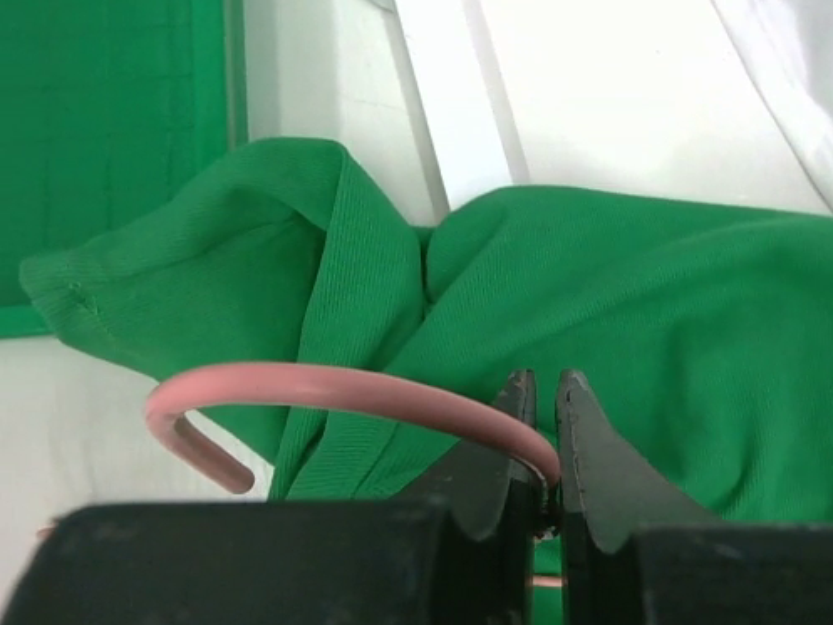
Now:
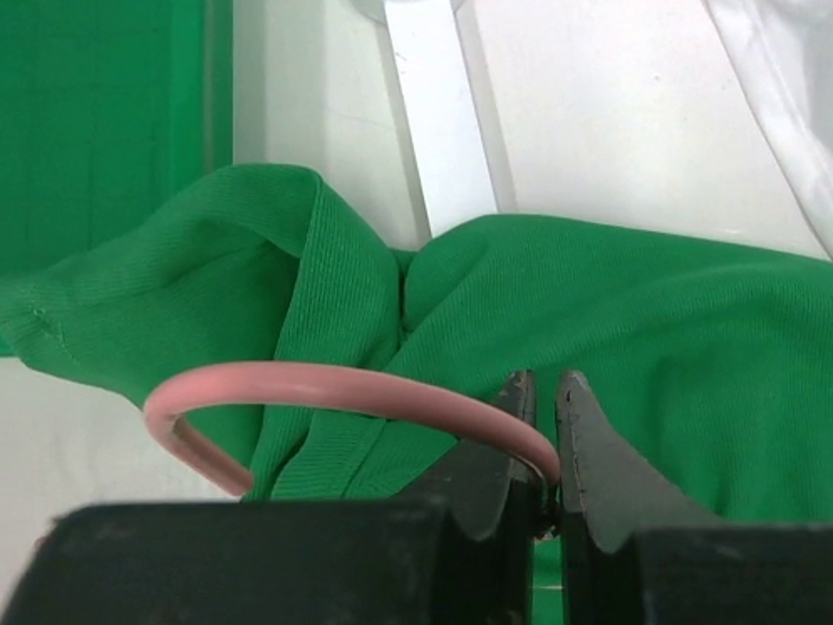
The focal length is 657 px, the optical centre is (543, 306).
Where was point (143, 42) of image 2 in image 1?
[156, 37]
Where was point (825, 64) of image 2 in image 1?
[820, 30]
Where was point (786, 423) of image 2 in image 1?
[805, 373]
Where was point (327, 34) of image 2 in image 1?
[336, 22]
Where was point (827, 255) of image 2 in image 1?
[832, 213]
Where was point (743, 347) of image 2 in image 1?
[758, 302]
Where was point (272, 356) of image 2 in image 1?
[300, 327]
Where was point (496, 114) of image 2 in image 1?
[505, 93]
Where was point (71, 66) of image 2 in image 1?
[86, 62]
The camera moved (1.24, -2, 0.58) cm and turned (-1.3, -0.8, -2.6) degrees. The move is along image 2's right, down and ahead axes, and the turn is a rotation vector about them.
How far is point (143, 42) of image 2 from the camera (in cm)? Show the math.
Same point in image 1: (156, 37)
Lens distortion: small
Corrected for the turn = (156, 37) rotated by (1.3, 0.8, 2.6) degrees = (177, 4)
Shift in y = 4 - 42 = -38 px
Pixels from centre = 4 - 306 = -302 px
Depth = (focal length * move down - pixels from centre * move ahead) / shift = (657 * (-2) - (-302) * 0.58) / (-38) = (-1314 - (-175.16)) / (-38) = -1138.84 / (-38) = 30.0 cm
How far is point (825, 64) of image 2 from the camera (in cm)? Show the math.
Same point in image 1: (820, 30)
Lens distortion: small
Corrected for the turn = (820, 30) rotated by (1.3, 0.8, 2.6) degrees = (846, 24)
Shift in y = 24 - 64 = -40 px
Pixels from centre = 24 - 306 = -282 px
Depth = (focal length * move down - pixels from centre * move ahead) / shift = (657 * (-2) - (-282) * 0.58) / (-40) = (-1314 - (-163.56)) / (-40) = -1150.44 / (-40) = 28.8 cm
